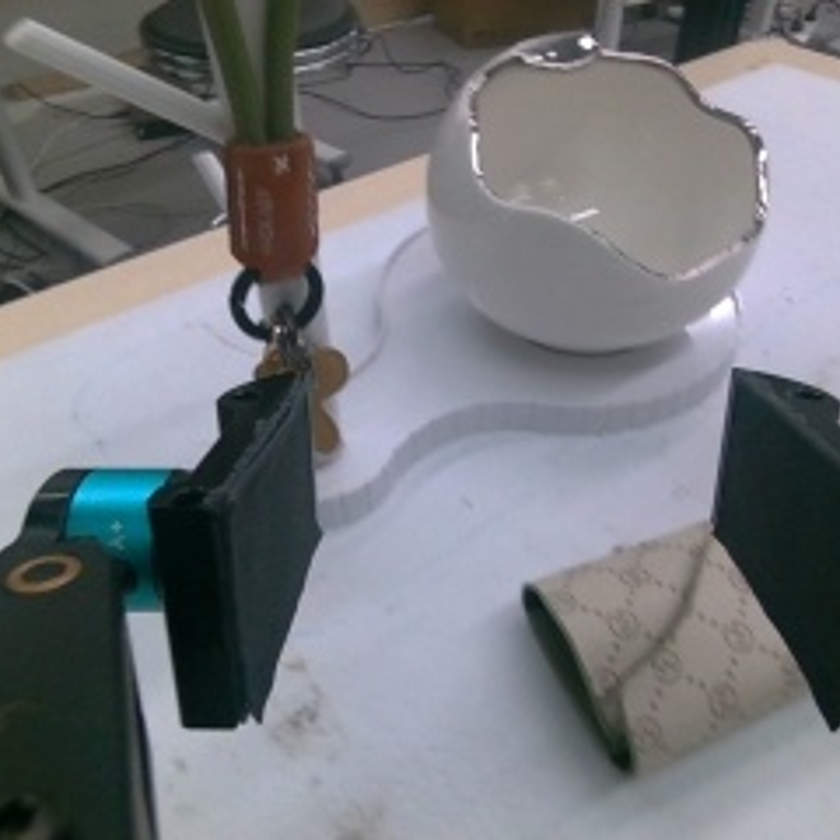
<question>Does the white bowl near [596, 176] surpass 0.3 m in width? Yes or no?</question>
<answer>no</answer>
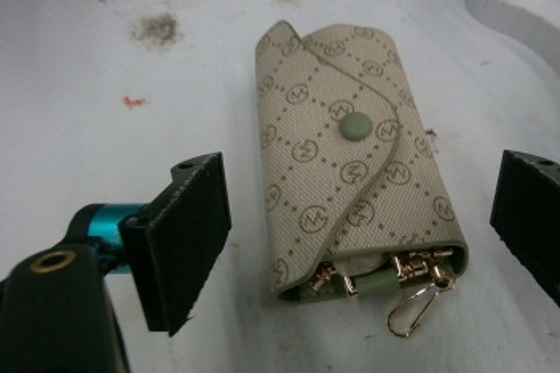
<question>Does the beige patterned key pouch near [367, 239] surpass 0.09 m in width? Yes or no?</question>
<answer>no</answer>
